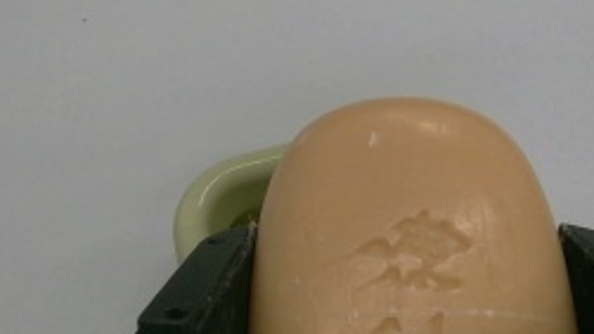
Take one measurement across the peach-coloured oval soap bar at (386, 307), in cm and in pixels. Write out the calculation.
Real size ≈ 5.1 cm
Edge pixels: (254, 307), (571, 307)
Size in pixels = 571 - 254 = 317 px
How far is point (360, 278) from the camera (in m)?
0.078
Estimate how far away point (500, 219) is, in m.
0.083
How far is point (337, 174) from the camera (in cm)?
8.7
